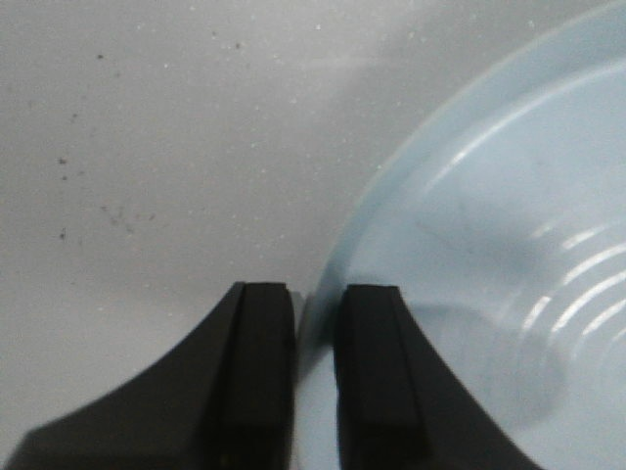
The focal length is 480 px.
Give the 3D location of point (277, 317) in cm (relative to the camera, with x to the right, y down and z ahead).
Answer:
(-0.8, 2.1, 9.9)

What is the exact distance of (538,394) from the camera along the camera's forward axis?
0.402 ft

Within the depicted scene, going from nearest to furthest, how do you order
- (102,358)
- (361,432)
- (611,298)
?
(361,432) → (611,298) → (102,358)

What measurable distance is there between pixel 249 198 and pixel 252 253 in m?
0.015

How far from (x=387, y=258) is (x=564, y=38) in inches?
2.47

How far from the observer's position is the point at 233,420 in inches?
2.87

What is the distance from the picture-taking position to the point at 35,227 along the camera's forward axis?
132 millimetres

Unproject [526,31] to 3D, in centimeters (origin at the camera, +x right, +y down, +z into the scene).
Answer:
(4.7, -4.0, 10.6)

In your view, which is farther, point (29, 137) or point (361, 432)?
point (29, 137)

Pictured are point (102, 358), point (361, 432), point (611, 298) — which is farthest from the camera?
point (102, 358)

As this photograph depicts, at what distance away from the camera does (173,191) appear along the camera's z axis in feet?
0.408

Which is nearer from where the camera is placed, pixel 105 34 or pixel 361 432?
pixel 361 432

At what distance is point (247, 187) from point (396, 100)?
0.138 ft

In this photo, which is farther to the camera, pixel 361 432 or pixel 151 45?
pixel 151 45

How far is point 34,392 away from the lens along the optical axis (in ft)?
0.473

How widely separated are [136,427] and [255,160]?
0.070 metres

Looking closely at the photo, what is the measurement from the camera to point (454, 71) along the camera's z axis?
4.31 inches

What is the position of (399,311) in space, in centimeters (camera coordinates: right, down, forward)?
(1.8, 2.1, 10.2)

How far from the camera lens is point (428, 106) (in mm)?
112

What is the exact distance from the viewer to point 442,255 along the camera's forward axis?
118 millimetres

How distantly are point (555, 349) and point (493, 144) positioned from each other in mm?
53

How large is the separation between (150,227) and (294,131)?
0.047 metres

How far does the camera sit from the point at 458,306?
0.396 feet
